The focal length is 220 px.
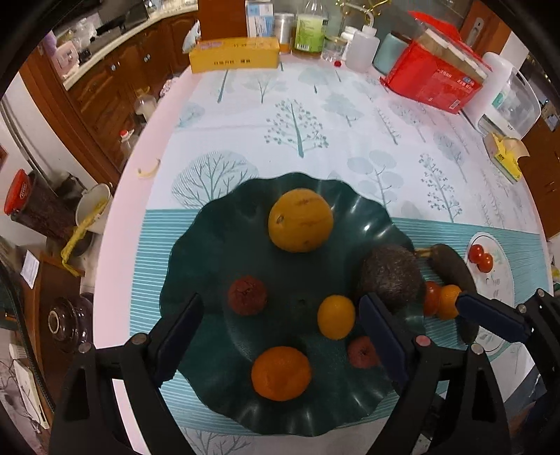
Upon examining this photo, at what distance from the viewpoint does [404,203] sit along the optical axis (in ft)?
0.776

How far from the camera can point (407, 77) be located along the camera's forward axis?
29.9 centimetres

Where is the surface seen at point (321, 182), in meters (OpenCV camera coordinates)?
(0.042, -0.054, 0.204)

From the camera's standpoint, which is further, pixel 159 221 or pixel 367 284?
pixel 159 221

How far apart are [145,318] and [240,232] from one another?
0.419 ft

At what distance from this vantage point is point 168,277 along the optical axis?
0.160m

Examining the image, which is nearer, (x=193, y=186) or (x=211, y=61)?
(x=193, y=186)

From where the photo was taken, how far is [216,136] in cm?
25.1

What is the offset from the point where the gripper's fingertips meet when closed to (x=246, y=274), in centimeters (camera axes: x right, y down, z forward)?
(-2.8, -0.3, 5.4)

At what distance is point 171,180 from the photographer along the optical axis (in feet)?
0.731

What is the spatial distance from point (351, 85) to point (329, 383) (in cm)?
48.0

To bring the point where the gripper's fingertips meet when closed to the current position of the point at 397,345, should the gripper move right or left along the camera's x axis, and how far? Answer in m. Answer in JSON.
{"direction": "right", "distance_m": 0.048}

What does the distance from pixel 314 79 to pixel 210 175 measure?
29.4cm

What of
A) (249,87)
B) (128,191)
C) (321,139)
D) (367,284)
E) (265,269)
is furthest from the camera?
(249,87)

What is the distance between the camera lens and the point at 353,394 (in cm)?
14.4

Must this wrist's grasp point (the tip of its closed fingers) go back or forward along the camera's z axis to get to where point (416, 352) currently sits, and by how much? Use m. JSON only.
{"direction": "back", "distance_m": 0.068}

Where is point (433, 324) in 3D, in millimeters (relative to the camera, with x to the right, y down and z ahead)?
(177, 100, 184)

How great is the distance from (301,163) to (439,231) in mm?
204

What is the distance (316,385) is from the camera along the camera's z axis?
0.499 feet

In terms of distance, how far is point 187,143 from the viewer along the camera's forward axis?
24.4 centimetres

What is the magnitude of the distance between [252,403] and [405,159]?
0.354 metres

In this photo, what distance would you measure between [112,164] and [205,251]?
112.6 cm

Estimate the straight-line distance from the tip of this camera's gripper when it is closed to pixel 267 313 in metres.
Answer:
0.053

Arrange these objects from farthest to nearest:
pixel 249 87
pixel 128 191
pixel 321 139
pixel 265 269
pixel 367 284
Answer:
pixel 249 87 → pixel 321 139 → pixel 128 191 → pixel 265 269 → pixel 367 284

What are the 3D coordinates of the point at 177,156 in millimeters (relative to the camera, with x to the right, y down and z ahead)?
(-127, -101, 235)

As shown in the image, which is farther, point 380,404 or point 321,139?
point 321,139

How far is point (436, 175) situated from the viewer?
26.6 centimetres
